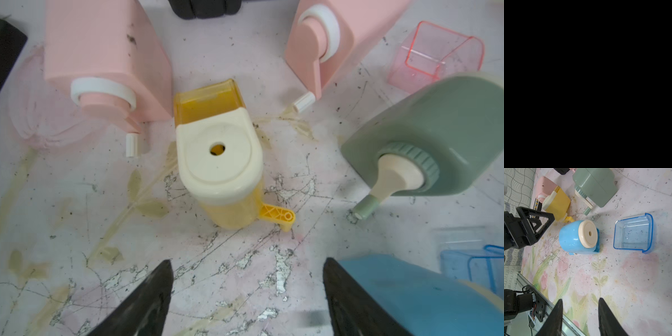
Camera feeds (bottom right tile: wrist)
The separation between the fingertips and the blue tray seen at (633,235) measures 15 centimetres.
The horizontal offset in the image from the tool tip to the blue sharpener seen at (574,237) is 1 centimetre left.
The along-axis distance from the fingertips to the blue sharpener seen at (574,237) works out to 10 centimetres.
